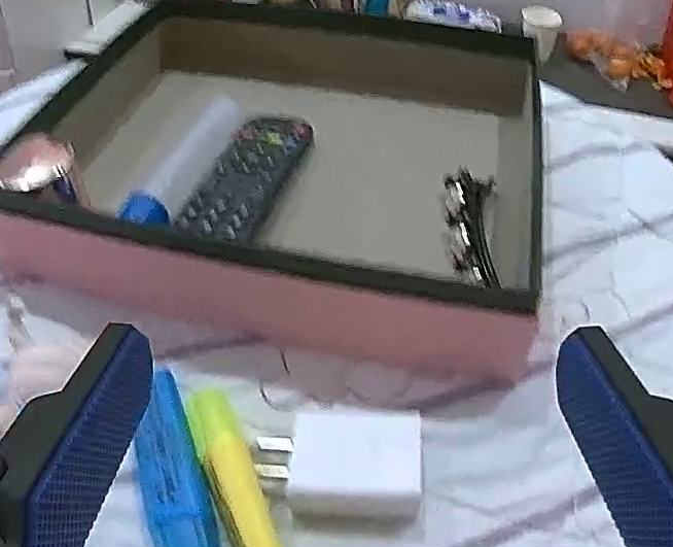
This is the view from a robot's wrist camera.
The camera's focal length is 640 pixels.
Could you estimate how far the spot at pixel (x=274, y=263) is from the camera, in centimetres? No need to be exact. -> 26 cm
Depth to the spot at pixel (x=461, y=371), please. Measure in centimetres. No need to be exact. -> 28 cm
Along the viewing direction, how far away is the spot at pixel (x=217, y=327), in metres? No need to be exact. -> 0.30 m
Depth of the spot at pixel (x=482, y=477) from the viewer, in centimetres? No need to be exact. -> 25 cm
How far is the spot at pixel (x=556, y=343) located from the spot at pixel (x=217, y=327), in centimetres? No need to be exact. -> 16 cm
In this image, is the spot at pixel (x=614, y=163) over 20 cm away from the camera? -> yes
